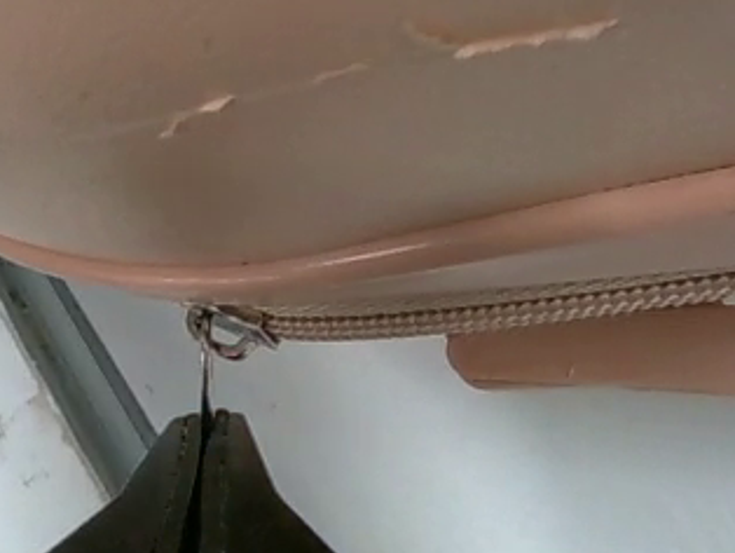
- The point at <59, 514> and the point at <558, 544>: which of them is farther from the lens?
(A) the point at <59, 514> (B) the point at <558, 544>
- (A) the point at <59, 514>
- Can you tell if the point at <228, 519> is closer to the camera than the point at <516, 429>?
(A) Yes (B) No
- (A) Yes
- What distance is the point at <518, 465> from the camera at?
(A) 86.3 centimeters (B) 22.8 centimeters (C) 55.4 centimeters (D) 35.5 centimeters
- (B) 22.8 centimeters
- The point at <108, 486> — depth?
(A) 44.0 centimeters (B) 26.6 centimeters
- (B) 26.6 centimeters
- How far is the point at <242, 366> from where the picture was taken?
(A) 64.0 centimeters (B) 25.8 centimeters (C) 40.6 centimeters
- (B) 25.8 centimeters
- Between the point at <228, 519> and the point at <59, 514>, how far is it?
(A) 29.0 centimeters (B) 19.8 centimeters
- (B) 19.8 centimeters
